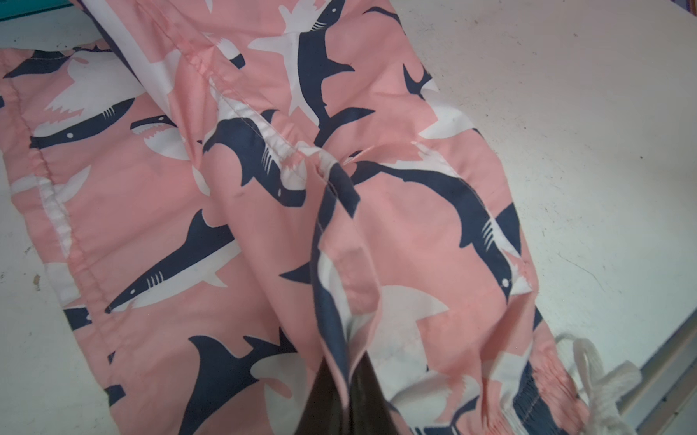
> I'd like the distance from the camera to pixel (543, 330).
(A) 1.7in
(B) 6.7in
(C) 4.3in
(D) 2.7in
(B)
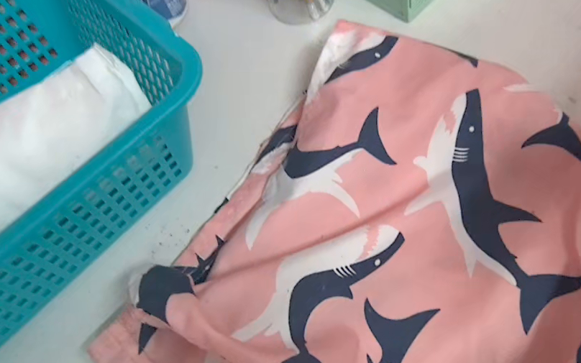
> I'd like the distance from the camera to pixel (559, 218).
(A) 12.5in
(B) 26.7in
(A)
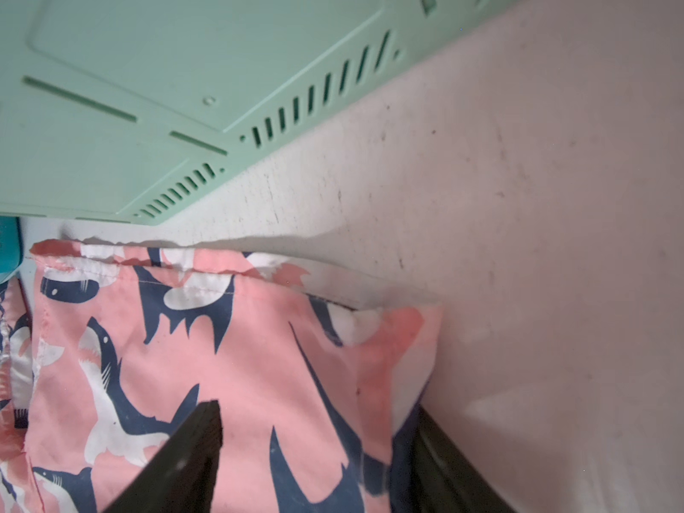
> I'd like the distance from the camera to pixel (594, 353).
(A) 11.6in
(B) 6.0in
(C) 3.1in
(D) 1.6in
(C)
